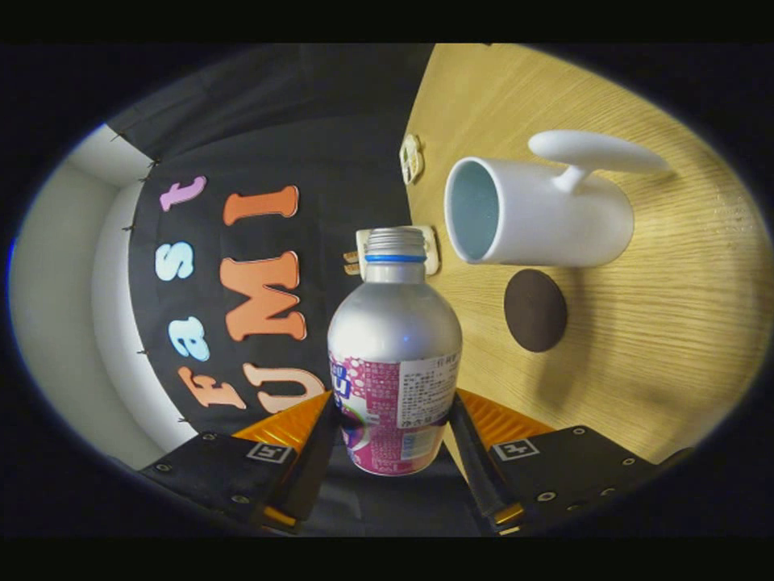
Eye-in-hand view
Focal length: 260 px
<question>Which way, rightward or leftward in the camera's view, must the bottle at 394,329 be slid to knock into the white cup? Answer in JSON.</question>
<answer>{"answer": "rightward"}</answer>
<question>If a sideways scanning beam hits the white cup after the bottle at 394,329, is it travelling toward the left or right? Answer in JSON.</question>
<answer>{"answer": "right"}</answer>
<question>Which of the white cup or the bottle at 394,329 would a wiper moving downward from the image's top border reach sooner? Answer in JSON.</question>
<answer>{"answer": "the white cup"}</answer>
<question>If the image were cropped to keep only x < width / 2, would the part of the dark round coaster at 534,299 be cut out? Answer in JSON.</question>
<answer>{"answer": "yes"}</answer>
